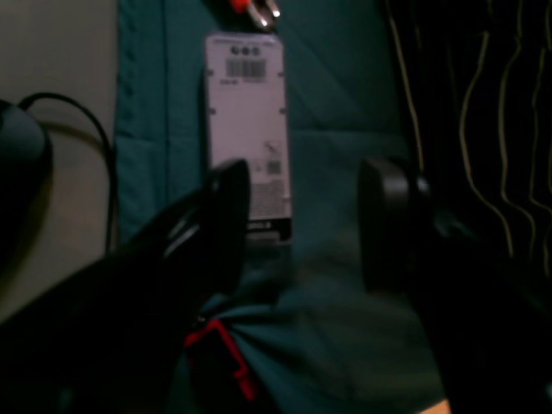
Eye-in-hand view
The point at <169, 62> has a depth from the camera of 0.200 m.
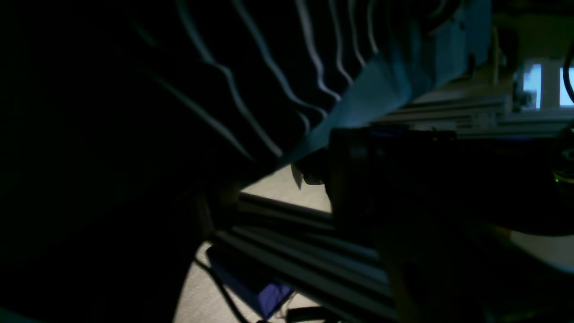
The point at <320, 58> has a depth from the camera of 0.168 m.
